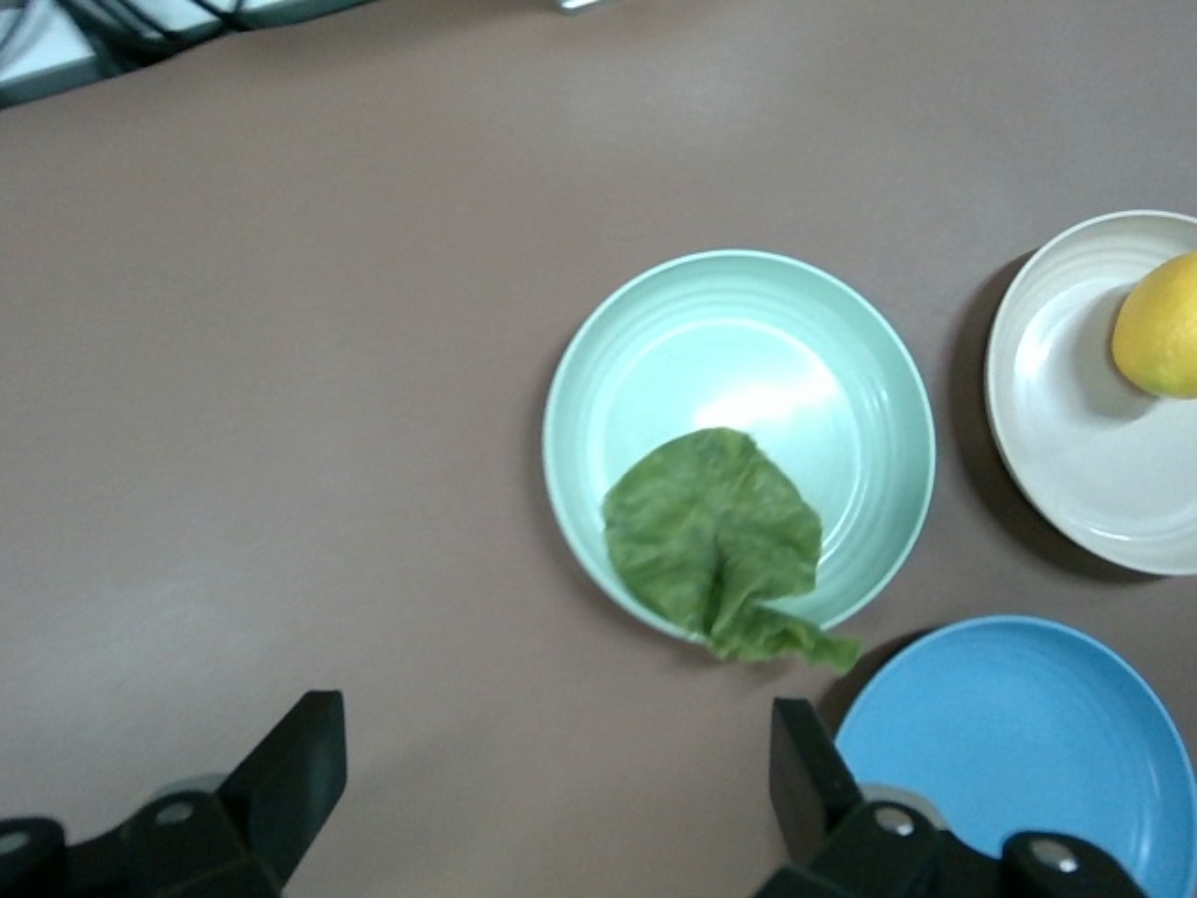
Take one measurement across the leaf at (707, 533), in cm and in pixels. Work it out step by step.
Actual size ≈ 12.8 cm
Opposite edges: (643, 460), (820, 661)
Size in the image = sqrt((820 - 643)^2 + (661 - 460)^2) = 268 px
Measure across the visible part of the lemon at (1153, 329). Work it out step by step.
Actual size ≈ 6.6 cm
Opposite edges: (1153, 270), (1153, 393)
Size in the image = 393 - 270 = 123 px
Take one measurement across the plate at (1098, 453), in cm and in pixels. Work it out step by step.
Actual size ≈ 18.1 cm
Opposite edges: (1091, 219), (1091, 550)
Size in the image = 550 - 219 = 331 px
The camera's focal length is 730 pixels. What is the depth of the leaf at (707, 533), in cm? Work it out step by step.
Distance = focal length * actual size / size in the image = 730 * 12.8 / 268 = 34.9 cm
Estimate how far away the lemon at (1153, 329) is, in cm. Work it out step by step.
Distance = focal length * actual size / size in the image = 730 * 6.6 / 123 = 39.2 cm
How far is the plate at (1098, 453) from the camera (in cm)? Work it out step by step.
Distance = focal length * actual size / size in the image = 730 * 18.1 / 331 = 39.9 cm
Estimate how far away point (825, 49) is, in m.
0.42
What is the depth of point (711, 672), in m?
0.38
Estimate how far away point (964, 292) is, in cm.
41.2
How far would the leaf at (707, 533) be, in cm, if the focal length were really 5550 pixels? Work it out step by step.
Distance = focal length * actual size / size in the image = 5550 * 12.8 / 268 = 265.1 cm
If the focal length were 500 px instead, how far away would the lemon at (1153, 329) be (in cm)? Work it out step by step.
Distance = focal length * actual size / size in the image = 500 * 6.6 / 123 = 26.8 cm
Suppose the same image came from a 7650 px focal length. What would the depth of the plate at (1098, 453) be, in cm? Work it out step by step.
Distance = focal length * actual size / size in the image = 7650 * 18.1 / 331 = 418.3 cm
